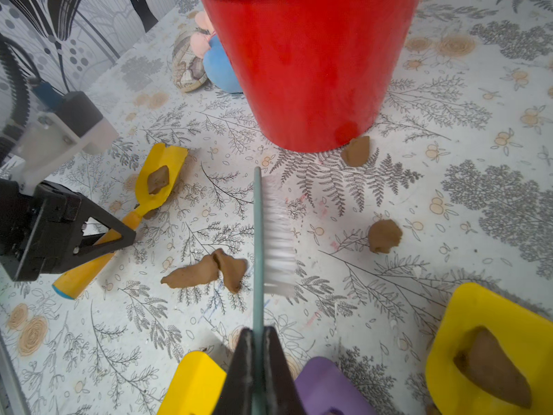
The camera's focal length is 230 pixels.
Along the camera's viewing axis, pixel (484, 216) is 222mm out.
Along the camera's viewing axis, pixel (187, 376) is 189mm out.
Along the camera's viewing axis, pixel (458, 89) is 287mm out.
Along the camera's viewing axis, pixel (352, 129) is 259mm out.
